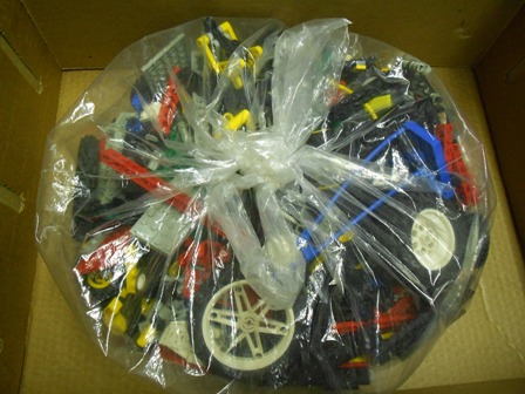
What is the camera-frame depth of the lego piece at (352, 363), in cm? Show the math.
Opposite edges: (341, 365), (367, 364)
Physical size parallel to the image plane ≈ 1.8 cm
Apparent size = √((367 − 341)² + (365 − 364)²) = 26 px
Focal length ≈ 390 px
Depth = focal length × physical size / apparent size = 390 × 1.8 / 26 = 27.0 cm
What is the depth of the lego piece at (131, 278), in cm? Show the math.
Opposite edges: (133, 266), (129, 294)
Physical size parallel to the image plane ≈ 1.9 cm
Apparent size = √((133 − 129)² + (294 − 266)²) = 28 px
Depth = focal length × physical size / apparent size = 390 × 1.9 / 28 = 26.5 cm
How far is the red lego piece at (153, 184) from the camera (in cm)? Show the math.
Opposite edges: (99, 149), (219, 227)
Physical size parallel to the image plane ≈ 10.2 cm
Apparent size = √((219 − 99)² + (227 − 149)²) = 143 px
Depth = focal length × physical size / apparent size = 390 × 10.2 / 143 = 27.8 cm
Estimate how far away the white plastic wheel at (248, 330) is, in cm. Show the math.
Opposite edges: (200, 325), (295, 325)
Physical size parallel to the image plane ≈ 6.4 cm
Apparent size = 295 − 200 = 95 px
Depth = focal length × physical size / apparent size = 390 × 6.4 / 95 = 26.3 cm
